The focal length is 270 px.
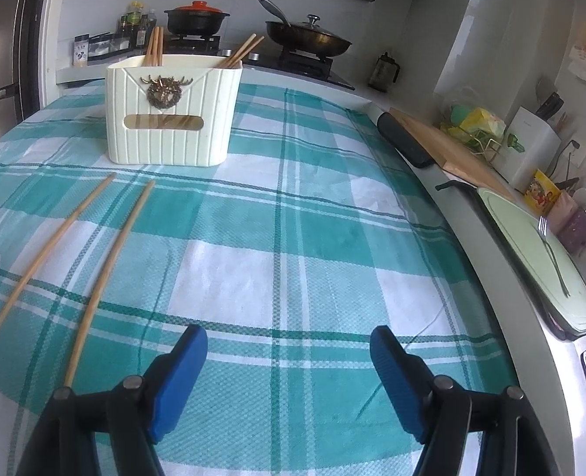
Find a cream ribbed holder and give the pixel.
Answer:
(172,111)

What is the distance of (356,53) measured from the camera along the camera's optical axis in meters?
1.028

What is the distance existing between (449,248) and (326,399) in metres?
0.268

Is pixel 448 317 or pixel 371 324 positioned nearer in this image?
pixel 371 324

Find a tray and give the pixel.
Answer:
[541, 258]

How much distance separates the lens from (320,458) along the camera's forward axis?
0.394 feet

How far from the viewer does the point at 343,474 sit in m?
0.113

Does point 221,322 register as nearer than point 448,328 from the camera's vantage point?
Yes

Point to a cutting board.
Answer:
(449, 148)

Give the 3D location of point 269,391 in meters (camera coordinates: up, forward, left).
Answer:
(-0.095, 0.147, 0.014)

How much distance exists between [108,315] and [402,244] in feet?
0.980

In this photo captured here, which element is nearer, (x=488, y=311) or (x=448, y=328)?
(x=448, y=328)

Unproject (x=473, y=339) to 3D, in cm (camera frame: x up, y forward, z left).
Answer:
(-10.0, 21.5, -18.6)

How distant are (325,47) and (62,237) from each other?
91.0 centimetres

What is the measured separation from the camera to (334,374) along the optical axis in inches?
6.55

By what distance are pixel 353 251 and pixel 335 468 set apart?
0.196 m

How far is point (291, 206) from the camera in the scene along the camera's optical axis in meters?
0.293

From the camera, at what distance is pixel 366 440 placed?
13.3 cm

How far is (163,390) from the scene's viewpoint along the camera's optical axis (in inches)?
2.46

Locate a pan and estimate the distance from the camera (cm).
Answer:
(307, 37), 69.1 cm

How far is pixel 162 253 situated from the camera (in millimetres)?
203
